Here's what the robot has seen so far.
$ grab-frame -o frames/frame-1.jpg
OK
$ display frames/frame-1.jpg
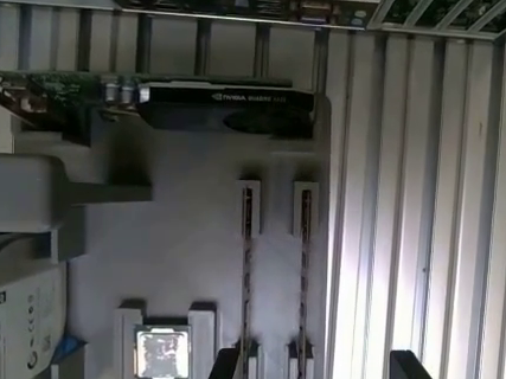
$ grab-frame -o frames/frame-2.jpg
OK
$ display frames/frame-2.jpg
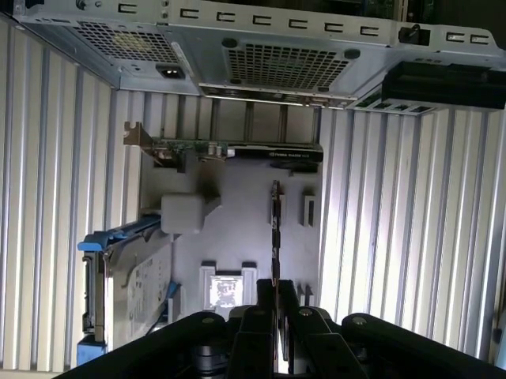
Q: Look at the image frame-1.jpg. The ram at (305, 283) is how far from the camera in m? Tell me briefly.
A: 0.305 m, roughly.
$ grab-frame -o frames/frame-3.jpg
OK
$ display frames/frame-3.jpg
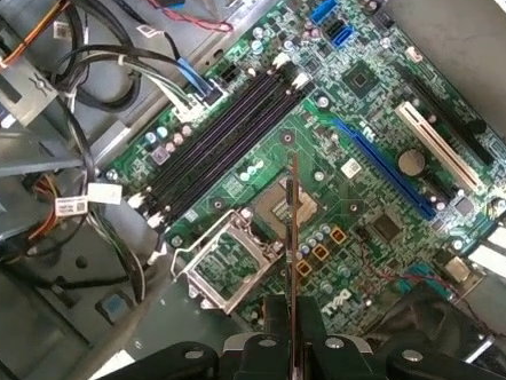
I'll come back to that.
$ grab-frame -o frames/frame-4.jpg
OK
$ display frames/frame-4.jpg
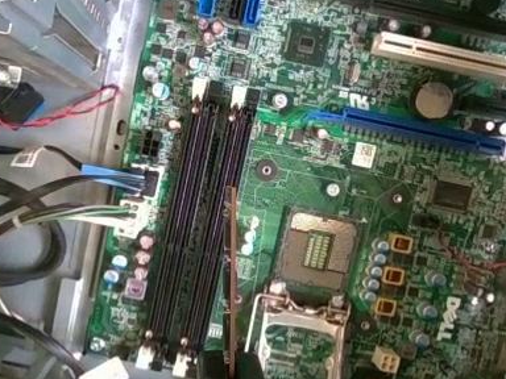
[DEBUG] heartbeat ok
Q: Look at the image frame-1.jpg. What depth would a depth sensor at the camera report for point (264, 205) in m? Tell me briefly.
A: Somewhere near 0.305 m.
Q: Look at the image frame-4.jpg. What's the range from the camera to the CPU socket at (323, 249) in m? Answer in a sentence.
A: It's 0.299 m away.
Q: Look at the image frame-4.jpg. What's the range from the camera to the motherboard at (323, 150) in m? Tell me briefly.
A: Close to 0.296 m.
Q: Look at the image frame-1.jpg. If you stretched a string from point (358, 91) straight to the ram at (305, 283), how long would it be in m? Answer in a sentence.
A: I get 0.131 m.
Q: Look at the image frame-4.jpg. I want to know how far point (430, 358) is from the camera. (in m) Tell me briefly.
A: Roughly 0.311 m from the viewpoint.
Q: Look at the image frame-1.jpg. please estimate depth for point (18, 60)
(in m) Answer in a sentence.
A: I'd estimate 0.322 m.
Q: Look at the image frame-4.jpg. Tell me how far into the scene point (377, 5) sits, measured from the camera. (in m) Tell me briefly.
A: About 0.289 m from the camera.
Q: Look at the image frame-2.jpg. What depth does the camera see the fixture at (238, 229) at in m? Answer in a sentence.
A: I'd estimate 0.359 m.
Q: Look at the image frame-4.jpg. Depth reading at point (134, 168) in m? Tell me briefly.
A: About 0.277 m from the camera.
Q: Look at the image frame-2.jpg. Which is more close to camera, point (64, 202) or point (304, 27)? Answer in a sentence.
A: Point (304, 27) is closer to the camera.
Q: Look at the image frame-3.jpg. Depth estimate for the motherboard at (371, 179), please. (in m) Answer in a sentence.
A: The depth is 0.353 m.
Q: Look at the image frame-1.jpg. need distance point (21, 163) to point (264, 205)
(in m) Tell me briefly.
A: Close to 0.161 m.
